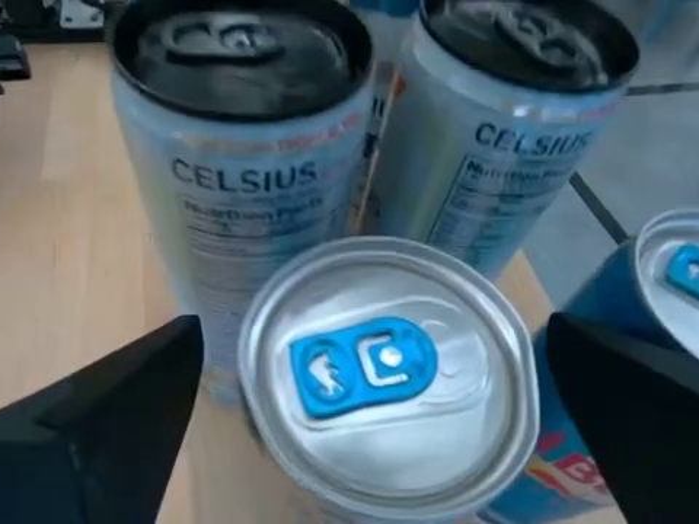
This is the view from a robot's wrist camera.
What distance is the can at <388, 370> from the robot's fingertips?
2.8 centimetres
